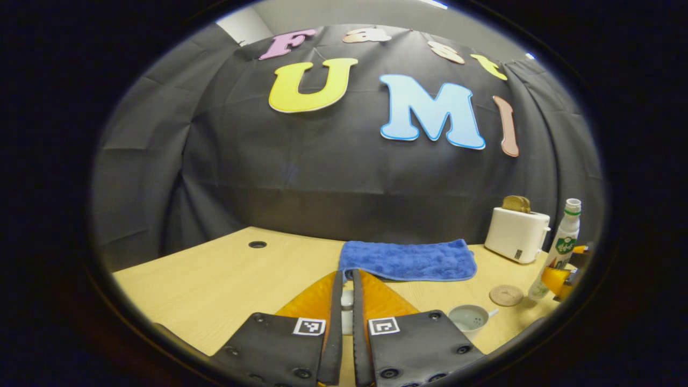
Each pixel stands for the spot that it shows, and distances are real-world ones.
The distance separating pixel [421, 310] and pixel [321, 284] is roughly 0.249 m.
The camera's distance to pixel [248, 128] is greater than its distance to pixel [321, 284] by 0.464 m.
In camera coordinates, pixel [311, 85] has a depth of 0.553 m.
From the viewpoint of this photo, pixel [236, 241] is 0.480 m away.
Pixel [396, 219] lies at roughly 0.586 m from the camera.
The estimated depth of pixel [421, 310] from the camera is 0.231 m.
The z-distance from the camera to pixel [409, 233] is 0.589 m.
